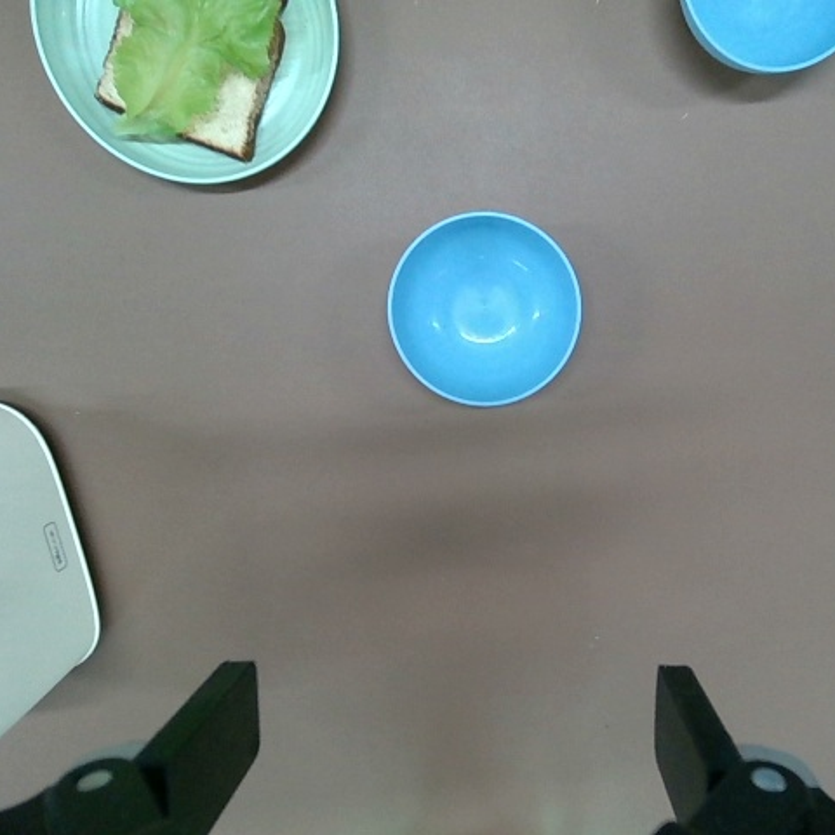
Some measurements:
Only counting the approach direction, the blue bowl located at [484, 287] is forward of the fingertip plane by 34.9 cm.
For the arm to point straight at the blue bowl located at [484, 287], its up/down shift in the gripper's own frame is 13.4 cm up.
